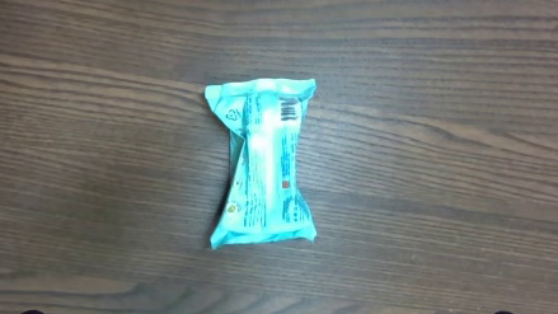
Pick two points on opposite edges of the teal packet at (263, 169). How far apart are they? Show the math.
Real span ≈ 12.4 cm
Edge pixels: (260, 79), (266, 241)
Span in pixels = √((266 − 260)² + (241 − 79)²) = 162 px
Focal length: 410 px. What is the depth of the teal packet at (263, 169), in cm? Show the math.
Depth = focal length × real span ÷ span in pixels = 410 × 12.4 ÷ 162 = 31.4 cm
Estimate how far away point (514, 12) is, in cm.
36.1
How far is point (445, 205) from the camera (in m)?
0.356
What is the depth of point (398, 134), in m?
0.350
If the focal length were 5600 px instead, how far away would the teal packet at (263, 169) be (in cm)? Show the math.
Depth = focal length × real span ÷ span in pixels = 5600 × 12.4 ÷ 162 = 428.6 cm
